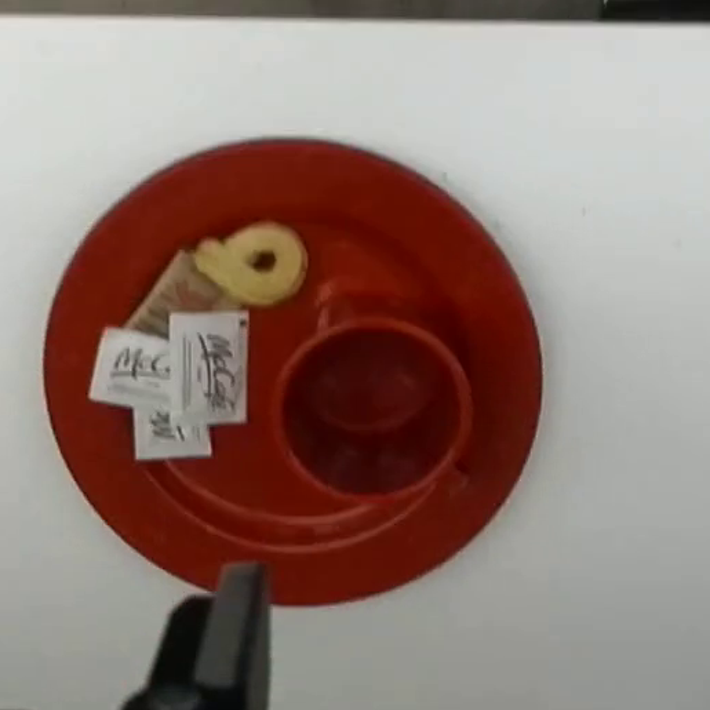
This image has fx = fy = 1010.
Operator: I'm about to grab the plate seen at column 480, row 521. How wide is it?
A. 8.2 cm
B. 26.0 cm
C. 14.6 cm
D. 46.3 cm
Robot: B.
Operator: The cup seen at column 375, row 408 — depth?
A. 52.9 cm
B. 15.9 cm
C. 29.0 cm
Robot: A.
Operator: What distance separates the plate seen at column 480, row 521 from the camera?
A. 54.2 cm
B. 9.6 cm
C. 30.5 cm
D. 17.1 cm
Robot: A.
